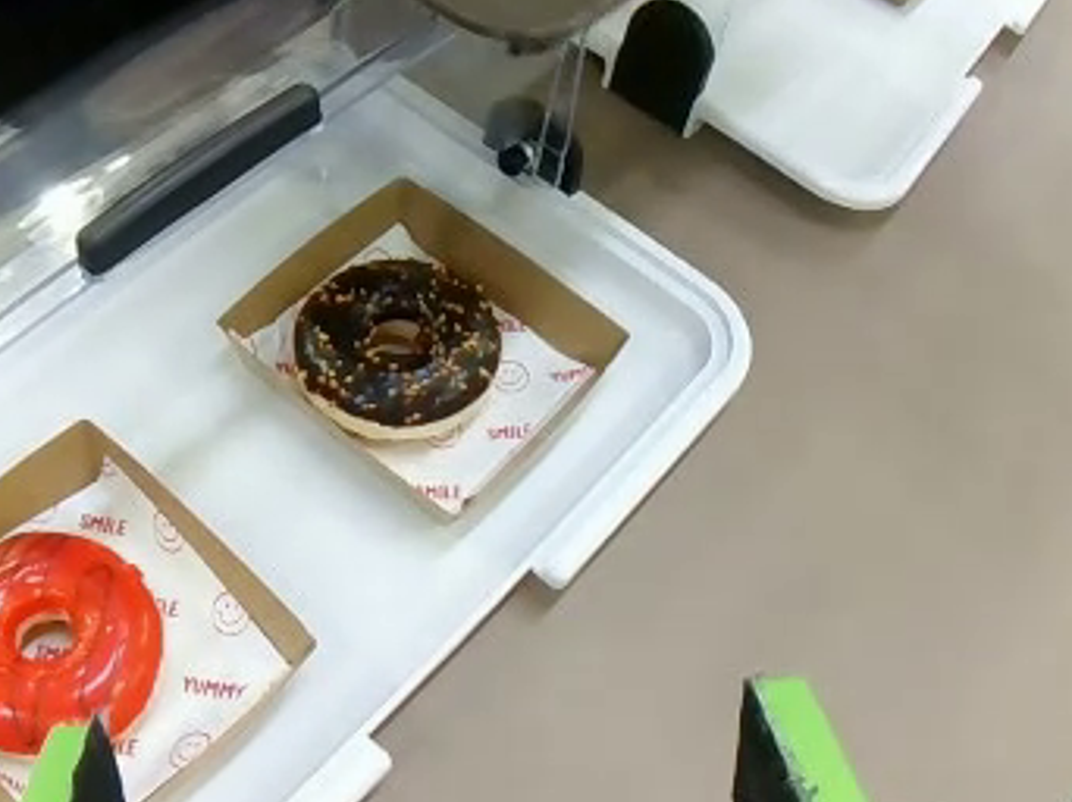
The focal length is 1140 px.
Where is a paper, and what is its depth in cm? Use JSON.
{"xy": [220, 662], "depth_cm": 44.2}
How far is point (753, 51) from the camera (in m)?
0.678
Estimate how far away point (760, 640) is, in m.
0.472
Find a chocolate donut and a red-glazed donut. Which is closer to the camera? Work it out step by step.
Chocolate donut: pixel (393, 339), depth: about 50.4 cm
Red-glazed donut: pixel (32, 581), depth: about 42.1 cm
Depths: 42.1 < 50.4
Answer: red-glazed donut
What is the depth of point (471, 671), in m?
0.456
